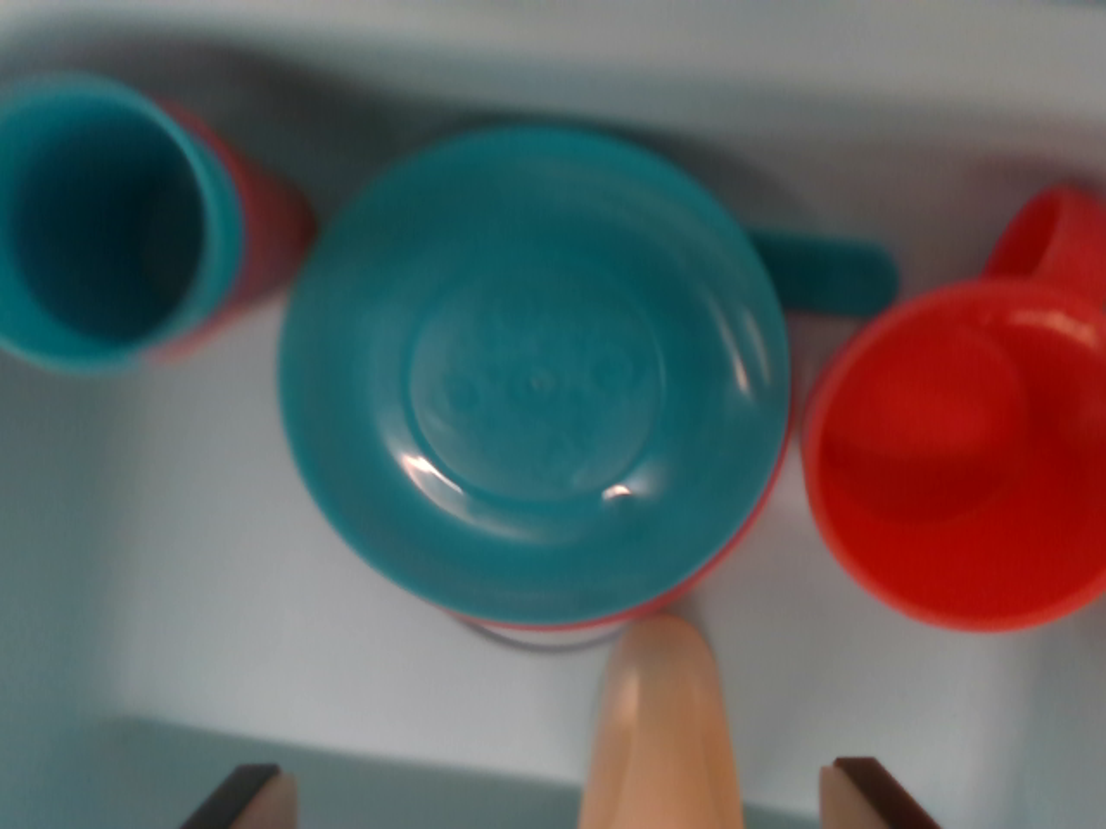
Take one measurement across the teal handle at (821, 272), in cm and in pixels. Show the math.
Real size ≈ 1.5 cm
Endpoints: (817, 312), (826, 239)
Size in pixels = √((826 − 817)² + (312 − 239)²) = 74 px
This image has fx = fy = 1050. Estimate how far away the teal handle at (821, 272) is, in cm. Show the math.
Depth = focal length × real size ÷ size in pixels = 1050 × 1.5 ÷ 74 = 21.3 cm
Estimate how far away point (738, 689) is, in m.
0.22
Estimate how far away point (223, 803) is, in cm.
12.9
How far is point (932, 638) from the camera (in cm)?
21.6
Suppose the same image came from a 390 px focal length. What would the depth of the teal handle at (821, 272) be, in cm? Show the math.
Depth = focal length × real size ÷ size in pixels = 390 × 1.5 ÷ 74 = 7.9 cm
